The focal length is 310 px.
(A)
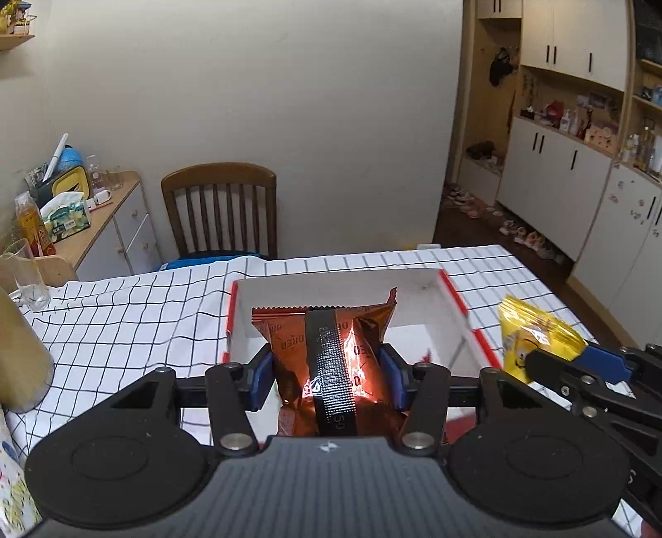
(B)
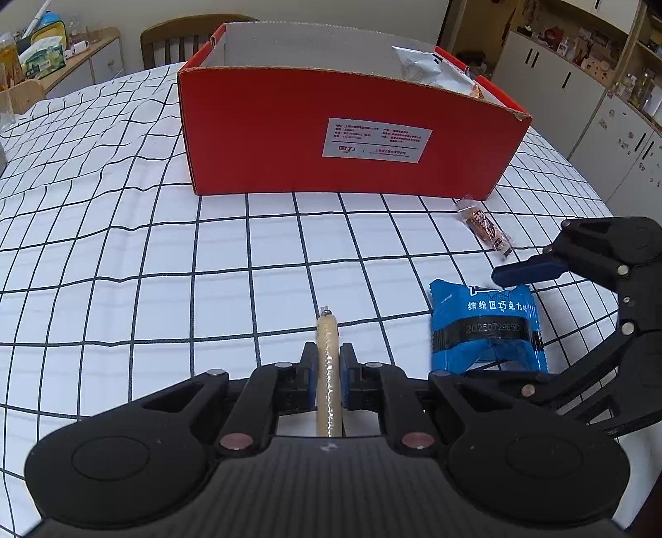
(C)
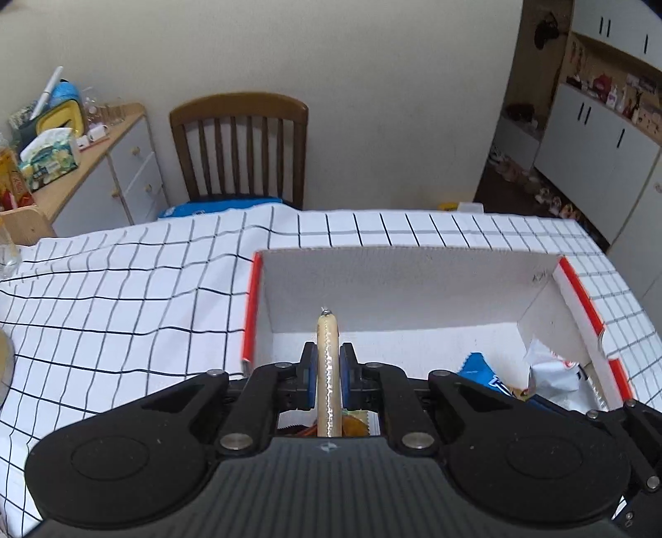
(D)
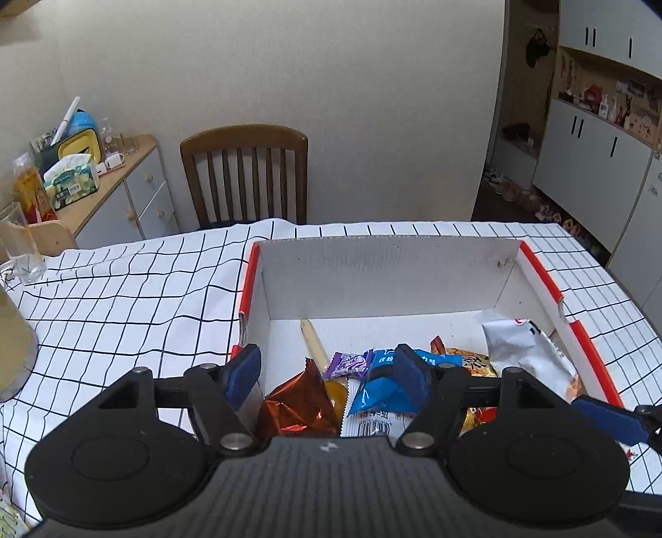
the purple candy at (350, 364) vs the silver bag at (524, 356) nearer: the silver bag
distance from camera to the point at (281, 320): 33.9 cm
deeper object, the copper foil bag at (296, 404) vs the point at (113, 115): the point at (113, 115)
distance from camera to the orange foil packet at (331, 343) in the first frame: 12.4 cm
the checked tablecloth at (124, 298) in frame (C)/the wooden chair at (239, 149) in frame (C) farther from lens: the wooden chair
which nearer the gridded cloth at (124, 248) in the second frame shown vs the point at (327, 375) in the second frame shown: the point at (327, 375) in the second frame shown
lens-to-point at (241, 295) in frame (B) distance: 18.6 cm
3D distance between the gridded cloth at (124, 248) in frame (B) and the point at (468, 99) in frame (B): 27.2 cm
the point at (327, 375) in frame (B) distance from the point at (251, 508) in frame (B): 9.0 cm
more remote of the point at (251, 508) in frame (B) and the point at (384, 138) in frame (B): the point at (384, 138) in frame (B)
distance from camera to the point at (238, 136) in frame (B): 19.1 cm
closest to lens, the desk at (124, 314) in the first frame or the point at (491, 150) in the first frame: the desk at (124, 314) in the first frame
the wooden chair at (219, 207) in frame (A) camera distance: 112.5 cm
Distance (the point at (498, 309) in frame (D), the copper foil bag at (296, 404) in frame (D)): 26.8 cm
